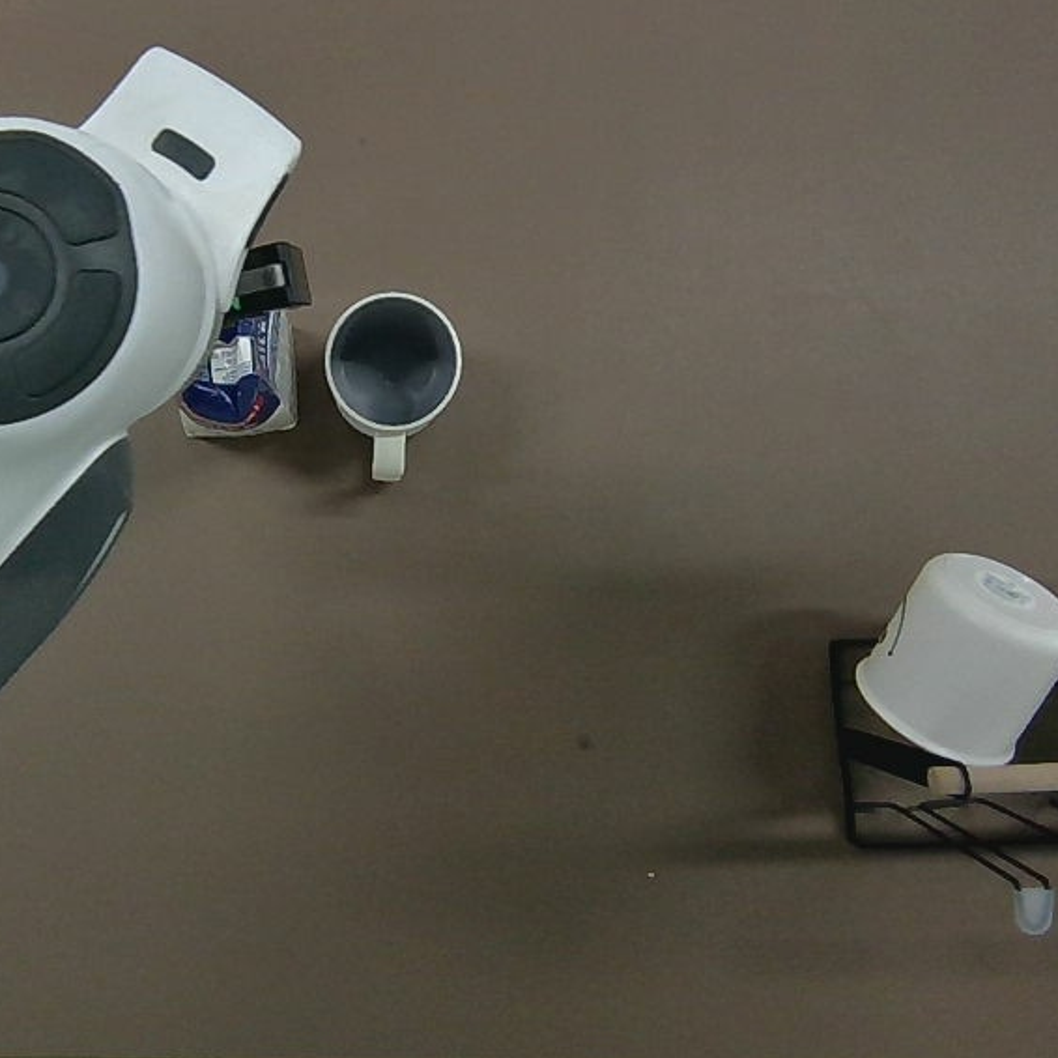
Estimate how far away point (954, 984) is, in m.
0.814
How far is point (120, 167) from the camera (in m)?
0.320
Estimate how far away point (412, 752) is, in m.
0.838
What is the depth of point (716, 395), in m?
0.857
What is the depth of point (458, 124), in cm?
87.8
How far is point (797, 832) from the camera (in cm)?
82.7
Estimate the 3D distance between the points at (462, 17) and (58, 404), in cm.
66.6
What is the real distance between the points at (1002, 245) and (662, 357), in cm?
24.7
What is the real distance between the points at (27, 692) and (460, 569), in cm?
29.6
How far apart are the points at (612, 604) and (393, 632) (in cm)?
14.5
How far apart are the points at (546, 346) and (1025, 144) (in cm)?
35.9
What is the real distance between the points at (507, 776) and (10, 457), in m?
0.603
